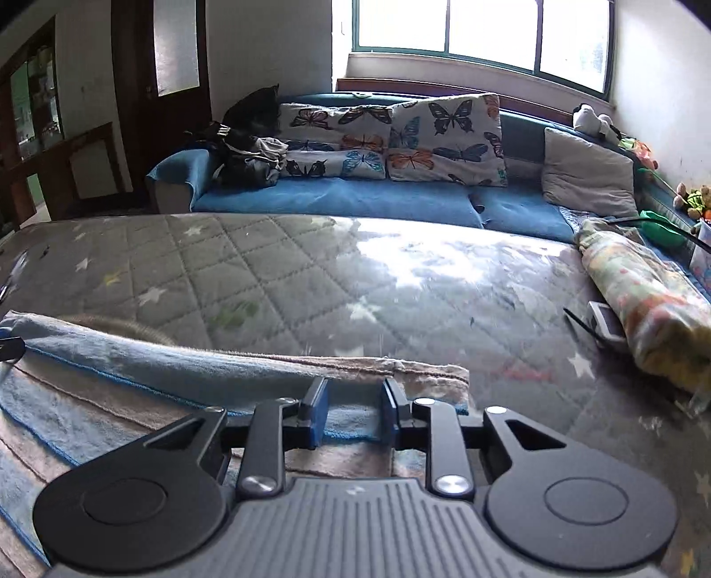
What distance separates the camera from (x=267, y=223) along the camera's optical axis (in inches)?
13.07

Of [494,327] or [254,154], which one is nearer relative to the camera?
[494,327]

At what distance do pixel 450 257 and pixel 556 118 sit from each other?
2100 millimetres

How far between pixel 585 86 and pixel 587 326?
9.152 ft

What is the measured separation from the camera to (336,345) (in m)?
0.202

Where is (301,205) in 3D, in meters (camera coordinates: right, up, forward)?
(-0.193, 0.369, 1.142)

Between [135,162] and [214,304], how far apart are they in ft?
8.680

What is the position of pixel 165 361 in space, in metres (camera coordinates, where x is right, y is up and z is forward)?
(-0.098, -0.028, 0.150)

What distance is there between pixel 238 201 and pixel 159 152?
153.6cm

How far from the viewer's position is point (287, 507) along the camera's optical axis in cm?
5.0

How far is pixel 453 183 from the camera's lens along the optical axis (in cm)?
140.5

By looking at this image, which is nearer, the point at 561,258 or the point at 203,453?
the point at 203,453

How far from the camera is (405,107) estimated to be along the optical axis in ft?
4.500

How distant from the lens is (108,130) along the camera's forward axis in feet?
5.626

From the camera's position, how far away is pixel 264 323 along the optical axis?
21.7 centimetres

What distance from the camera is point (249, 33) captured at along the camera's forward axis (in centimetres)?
132.7

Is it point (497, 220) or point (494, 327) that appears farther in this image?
point (497, 220)

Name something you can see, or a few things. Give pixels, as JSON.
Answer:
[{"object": "rolled patterned blanket", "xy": [645, 303]}]
